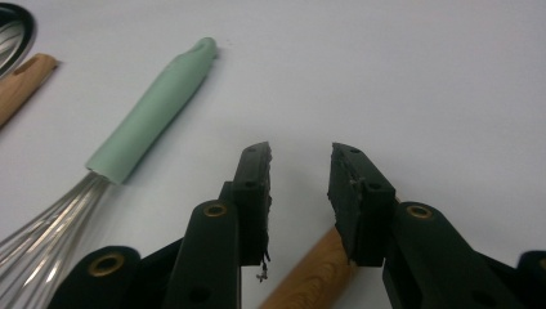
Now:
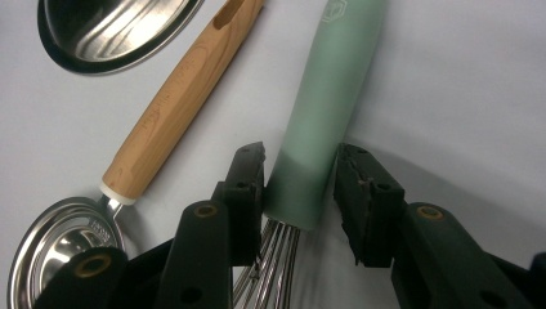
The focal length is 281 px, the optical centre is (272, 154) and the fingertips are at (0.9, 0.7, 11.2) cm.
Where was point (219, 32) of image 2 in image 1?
[16, 77]
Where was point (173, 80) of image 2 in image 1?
out of view
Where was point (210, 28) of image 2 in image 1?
[10, 75]
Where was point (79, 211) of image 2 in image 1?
out of view
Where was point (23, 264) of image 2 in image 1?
out of view
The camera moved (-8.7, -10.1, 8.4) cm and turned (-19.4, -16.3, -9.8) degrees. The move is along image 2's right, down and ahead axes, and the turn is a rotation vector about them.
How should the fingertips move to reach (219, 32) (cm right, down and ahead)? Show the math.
Match in image 1: (16, 77)
Lens distortion: small
With the camera's turn undone = (16, 77) rotated by (19.4, 16.3, 9.8) degrees = (128, -50)
Shift in x = 128 - 219 = -91 px
Pixels from centre = 128 - 272 = -144 px
Depth = (focal length * move right - pixels from centre * move ahead) / shift = (281 * (-8.7) - (-144) * 8.4) / (-91) = (-2444.7 - (-1209.6)) / (-91) = -1235.1 / (-91) = 13.6 cm
Right of the camera = (x - centre x) * depth / focal length = (219 - 272) * 13.6 / 281 = -2.6 cm
Down from the camera = (y - centre y) * depth / focal length = (32 - 154) * 13.6 / 281 = -5.9 cm
Offset = (right, down, depth) - fingertips = (-2.6, -5.9, 13.6) - (0.9, 0.7, 11.2) = (-3.5, -6.6, 2.4) cm
Between the fingers? no
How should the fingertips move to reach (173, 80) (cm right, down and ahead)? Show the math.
Match in image 1: out of view, so can't triangulate
Estimated depth ~ 13.2 cm
Right of the camera = (x - centre x) * depth / focal length = (173 - 272) * 13.2 / 281 = -4.7 cm
Down from the camera = (y - centre y) * depth / focal length = (80 - 154) * 13.2 / 281 = -3.5 cm
Offset = (right, down, depth) - fingertips = (-4.7, -3.5, 13.2) - (0.9, 0.7, 11.2) = (-5.6, -4.2, 2.0) cm
Between the fingers? no
